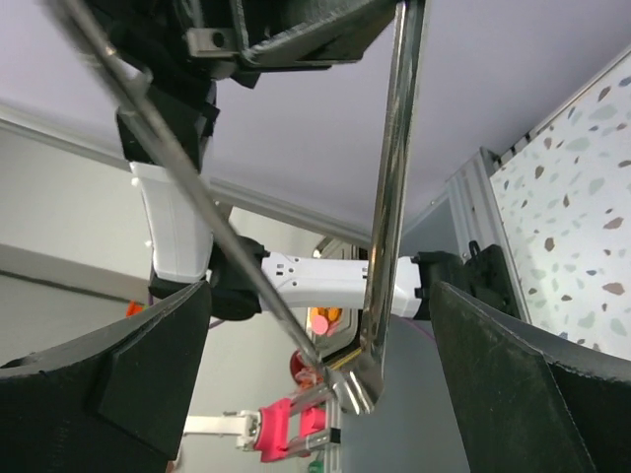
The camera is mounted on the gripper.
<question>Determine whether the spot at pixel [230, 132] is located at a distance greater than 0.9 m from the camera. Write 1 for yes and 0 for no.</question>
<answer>0</answer>
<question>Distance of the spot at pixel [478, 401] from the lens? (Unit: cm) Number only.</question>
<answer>10.3</answer>
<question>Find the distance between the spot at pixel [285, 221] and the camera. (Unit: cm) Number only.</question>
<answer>79.0</answer>
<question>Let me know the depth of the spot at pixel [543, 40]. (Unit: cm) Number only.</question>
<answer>51.5</answer>
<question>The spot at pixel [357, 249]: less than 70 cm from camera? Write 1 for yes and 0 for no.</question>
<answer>0</answer>
